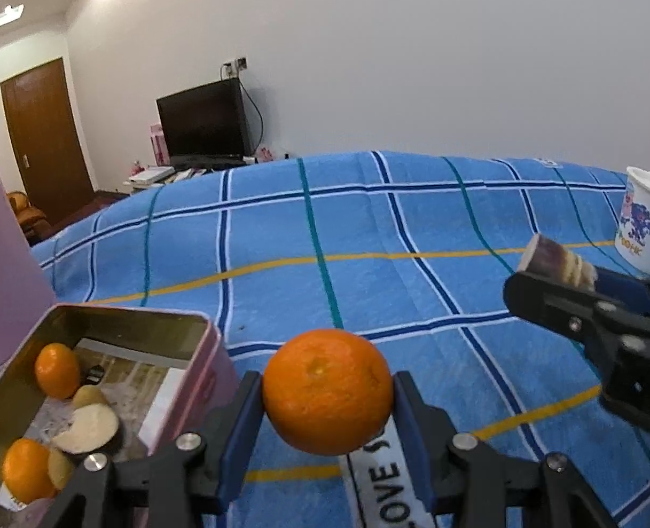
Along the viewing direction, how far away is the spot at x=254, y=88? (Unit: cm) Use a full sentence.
The spot at x=254, y=88 has a depth from the camera of 153 centimeters.

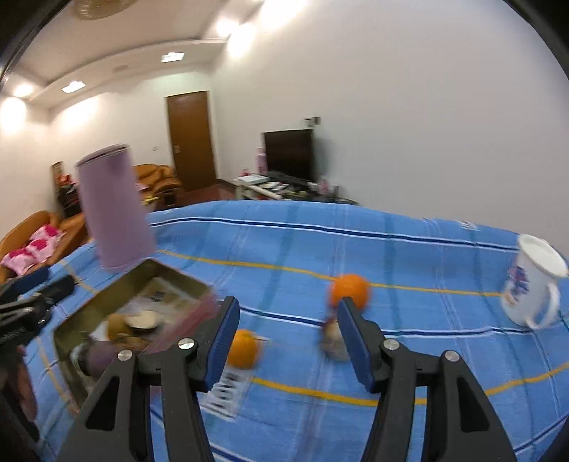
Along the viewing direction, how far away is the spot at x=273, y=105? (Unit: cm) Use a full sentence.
The spot at x=273, y=105 has a depth from the camera of 198 centimeters.

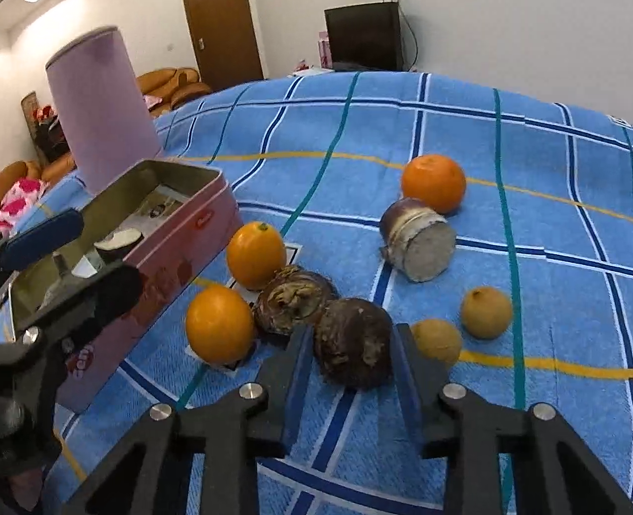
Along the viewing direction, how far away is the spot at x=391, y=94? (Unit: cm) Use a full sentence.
The spot at x=391, y=94 has a depth from the camera of 28 centimeters.

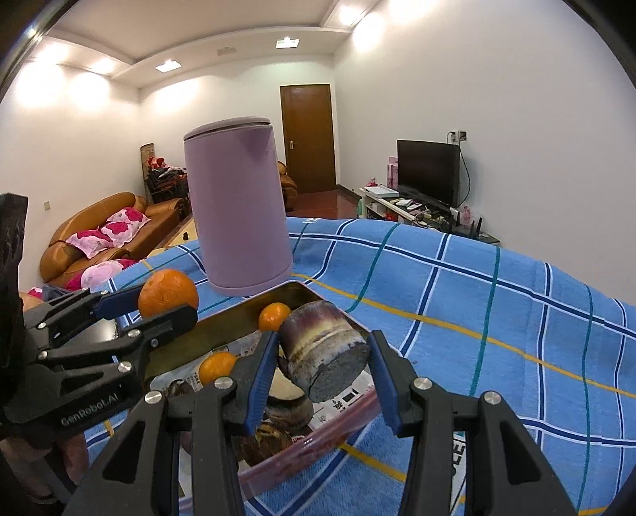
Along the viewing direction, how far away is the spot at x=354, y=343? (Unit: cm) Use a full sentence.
The spot at x=354, y=343 has a depth from the camera of 10 centimeters.

